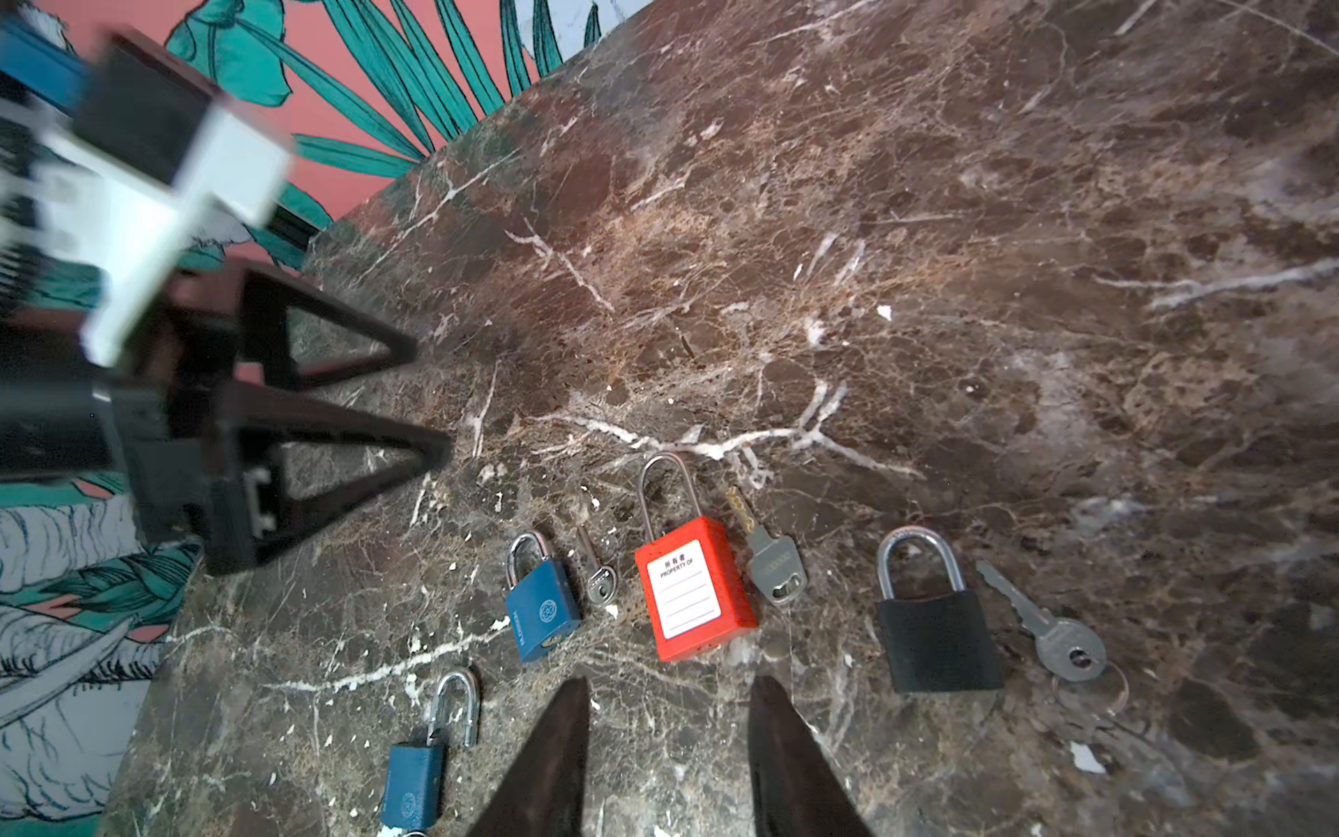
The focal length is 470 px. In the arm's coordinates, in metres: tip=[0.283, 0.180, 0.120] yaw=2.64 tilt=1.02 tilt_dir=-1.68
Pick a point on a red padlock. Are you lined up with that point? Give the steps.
Red padlock: pixel (692, 590)
Spot straight below the gripper: (809, 685)
Error right in the image ≈ -0.037 m
Error up in the image ≈ 0.032 m
Image right, in the arm's axes = (cos(yaw), sin(yaw)) = (cos(2.64), sin(2.64)) = (-0.877, 0.481)
Image up, in the arm's axes = (-sin(yaw), cos(yaw)) = (-0.481, -0.877)
Move = error right × image right + error up × image up = -0.037 × (-0.877, 0.481) + 0.032 × (-0.481, -0.877) = (0.017, -0.046) m
Target = tip + move = (0.283, 0.180) + (0.017, -0.046) = (0.300, 0.134) m
Distance to move = √(0.017² + (-0.046)²) = 0.049 m
Lined up (within 0.02 m)? 0.049 ≥ 0.02, so no
